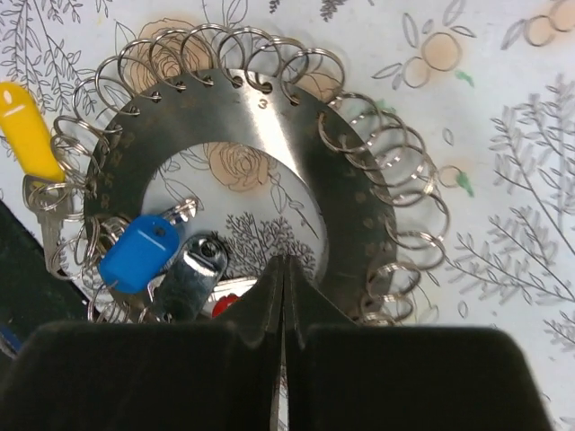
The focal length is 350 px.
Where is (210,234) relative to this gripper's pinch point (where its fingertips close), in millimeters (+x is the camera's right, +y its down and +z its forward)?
(-33, -12, 8)

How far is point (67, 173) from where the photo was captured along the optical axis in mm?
161

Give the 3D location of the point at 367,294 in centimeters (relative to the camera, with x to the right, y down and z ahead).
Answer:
(3.4, 3.2, 14.9)

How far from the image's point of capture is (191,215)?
0.510 feet

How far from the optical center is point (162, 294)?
16.0 cm

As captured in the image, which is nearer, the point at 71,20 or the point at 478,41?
the point at 478,41

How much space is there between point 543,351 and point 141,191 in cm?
18.3

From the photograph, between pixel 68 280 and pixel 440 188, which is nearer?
pixel 440 188

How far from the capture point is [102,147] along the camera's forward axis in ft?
0.49

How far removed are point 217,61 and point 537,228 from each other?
13.4 centimetres

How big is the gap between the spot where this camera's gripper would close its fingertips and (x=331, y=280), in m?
0.02

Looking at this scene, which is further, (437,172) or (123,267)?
(123,267)

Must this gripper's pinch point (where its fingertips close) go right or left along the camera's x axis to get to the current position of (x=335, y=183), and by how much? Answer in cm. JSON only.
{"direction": "right", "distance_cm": 2.0}

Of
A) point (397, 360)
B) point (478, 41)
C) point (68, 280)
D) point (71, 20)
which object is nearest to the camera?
point (397, 360)

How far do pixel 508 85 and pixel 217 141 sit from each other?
0.346ft

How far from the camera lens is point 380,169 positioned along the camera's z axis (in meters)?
0.13

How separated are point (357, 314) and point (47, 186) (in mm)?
154

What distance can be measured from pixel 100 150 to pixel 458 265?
0.514 ft

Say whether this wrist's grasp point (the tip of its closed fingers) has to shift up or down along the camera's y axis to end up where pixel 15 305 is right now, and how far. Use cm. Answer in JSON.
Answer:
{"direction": "down", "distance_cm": 2.9}

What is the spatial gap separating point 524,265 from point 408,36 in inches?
3.76

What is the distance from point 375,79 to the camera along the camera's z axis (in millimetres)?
124

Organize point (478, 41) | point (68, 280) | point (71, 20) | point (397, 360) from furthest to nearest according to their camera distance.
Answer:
point (68, 280)
point (71, 20)
point (478, 41)
point (397, 360)

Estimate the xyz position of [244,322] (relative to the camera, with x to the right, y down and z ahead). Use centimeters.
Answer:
(-1.0, 2.3, 7.9)

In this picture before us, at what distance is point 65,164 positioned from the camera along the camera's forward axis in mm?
159

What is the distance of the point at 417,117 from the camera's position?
12.5 cm

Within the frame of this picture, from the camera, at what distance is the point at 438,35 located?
11.6 centimetres

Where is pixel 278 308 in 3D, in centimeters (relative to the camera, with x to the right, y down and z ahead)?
(-0.2, 2.3, 9.0)
